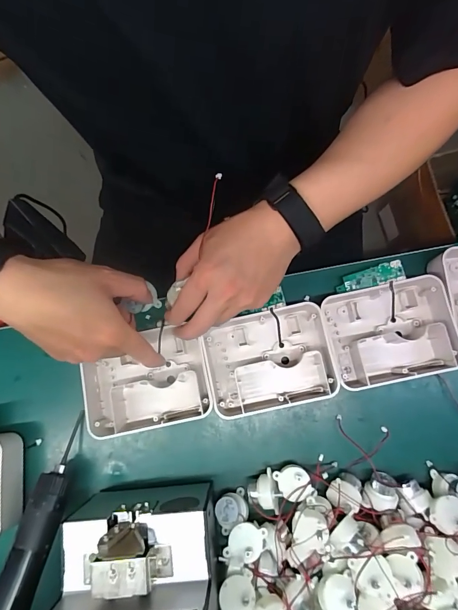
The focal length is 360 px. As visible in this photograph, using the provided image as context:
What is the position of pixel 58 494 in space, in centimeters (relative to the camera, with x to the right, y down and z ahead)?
(-16.7, 18.6, 35.3)

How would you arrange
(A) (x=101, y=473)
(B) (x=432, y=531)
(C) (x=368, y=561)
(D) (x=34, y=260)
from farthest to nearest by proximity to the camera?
(A) (x=101, y=473) → (B) (x=432, y=531) → (C) (x=368, y=561) → (D) (x=34, y=260)

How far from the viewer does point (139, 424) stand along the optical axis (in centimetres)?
39.3

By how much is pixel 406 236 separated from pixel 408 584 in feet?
3.059

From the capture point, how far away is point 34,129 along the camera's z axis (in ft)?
2.250

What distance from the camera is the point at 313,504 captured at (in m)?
0.348

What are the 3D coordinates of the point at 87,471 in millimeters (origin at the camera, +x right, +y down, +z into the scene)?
(-155, 183, 396)

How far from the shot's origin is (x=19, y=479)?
0.381 meters

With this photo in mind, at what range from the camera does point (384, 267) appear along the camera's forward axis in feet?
1.254

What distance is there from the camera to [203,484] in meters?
0.374

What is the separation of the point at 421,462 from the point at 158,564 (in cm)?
27.7

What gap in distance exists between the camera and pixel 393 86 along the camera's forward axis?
1.063 ft

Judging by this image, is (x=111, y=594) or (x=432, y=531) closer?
(x=111, y=594)

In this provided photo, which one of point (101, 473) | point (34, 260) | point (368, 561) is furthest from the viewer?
point (101, 473)

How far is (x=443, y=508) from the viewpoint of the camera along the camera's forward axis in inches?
13.11

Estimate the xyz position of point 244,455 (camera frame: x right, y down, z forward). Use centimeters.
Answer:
(1.7, 16.4, 39.4)

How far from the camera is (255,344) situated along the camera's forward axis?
40.5 centimetres

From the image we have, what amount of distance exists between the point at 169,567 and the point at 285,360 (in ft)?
0.712

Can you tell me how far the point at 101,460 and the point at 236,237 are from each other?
0.929 ft

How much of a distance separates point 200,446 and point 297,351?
5.84 inches

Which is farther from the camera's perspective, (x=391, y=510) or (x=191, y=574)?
(x=391, y=510)

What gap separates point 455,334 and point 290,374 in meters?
0.170
